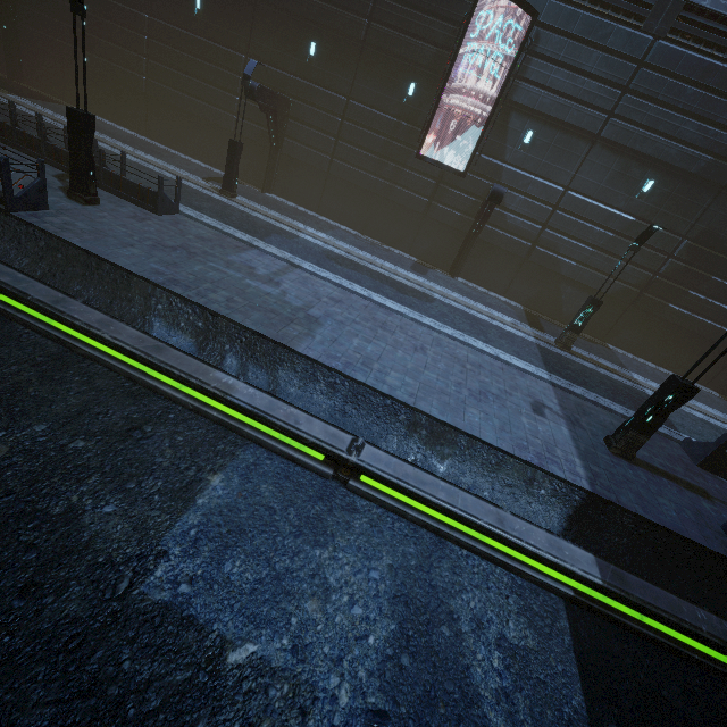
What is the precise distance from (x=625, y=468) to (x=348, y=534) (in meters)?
7.73

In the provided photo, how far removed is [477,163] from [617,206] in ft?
23.3

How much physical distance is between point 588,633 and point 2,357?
11906mm

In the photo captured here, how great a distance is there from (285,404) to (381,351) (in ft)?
11.6

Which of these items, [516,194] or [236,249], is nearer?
[236,249]

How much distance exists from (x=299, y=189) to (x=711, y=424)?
2319cm

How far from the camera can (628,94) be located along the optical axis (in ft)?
52.1

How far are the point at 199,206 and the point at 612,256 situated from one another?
65.5 ft

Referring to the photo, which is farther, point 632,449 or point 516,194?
point 516,194

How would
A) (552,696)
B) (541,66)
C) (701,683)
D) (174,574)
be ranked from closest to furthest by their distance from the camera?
(174,574)
(552,696)
(701,683)
(541,66)

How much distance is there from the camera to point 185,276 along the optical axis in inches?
382

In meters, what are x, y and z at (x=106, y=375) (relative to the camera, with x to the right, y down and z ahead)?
(-5.25, 0.24, 7.42)

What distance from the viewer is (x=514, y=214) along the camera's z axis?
19078mm

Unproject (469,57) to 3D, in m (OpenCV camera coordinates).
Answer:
(4.90, -14.13, 16.78)

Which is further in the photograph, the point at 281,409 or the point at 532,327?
the point at 532,327

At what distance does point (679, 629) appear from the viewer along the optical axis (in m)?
6.77

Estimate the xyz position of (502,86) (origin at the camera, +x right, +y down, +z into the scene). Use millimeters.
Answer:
(6328, -12579, 16531)

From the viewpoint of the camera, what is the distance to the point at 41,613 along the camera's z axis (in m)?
4.20

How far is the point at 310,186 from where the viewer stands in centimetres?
2130

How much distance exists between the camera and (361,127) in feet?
63.0

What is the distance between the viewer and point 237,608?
4910mm

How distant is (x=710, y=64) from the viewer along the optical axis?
48.5 feet

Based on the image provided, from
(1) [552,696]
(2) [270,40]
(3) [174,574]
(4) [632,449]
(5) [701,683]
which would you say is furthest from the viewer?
(2) [270,40]
